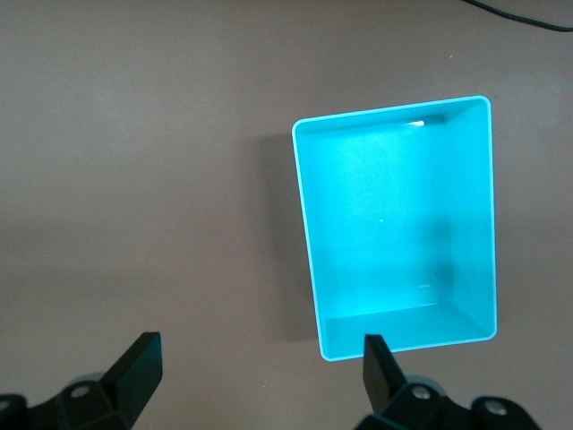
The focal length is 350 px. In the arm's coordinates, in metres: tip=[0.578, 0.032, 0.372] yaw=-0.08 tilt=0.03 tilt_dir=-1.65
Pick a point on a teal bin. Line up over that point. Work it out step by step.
Teal bin: pixel (394, 225)
Going straight down, the gripper lands at: (279, 220)
Error right in the image: about 0.175 m
Error up in the image: about -0.009 m
Image right, in the arm's axes = (cos(yaw), sin(yaw)) = (cos(-0.08), sin(-0.08)) = (0.997, -0.080)
Image up, in the arm's axes = (-sin(yaw), cos(yaw)) = (0.080, 0.997)
Move = error right * image right + error up * image up = 0.175 * (0.997, -0.080) + (-0.009) * (0.080, 0.997) = (0.174, -0.023) m
Goal = tip + move = (0.578, 0.032) + (0.174, -0.023) = (0.752, 0.009) m
Distance to move = sqrt(0.174^2 + (-0.023)^2) = 0.176 m
Lined up to begin with (within 0.02 m)? 0.176 >= 0.02, so no
